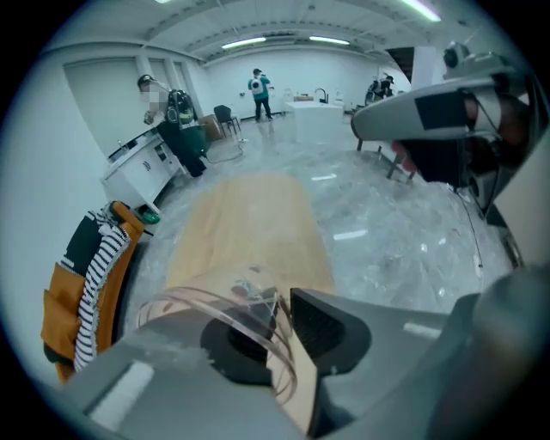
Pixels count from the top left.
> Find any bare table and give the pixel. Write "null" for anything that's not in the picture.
(249, 223)
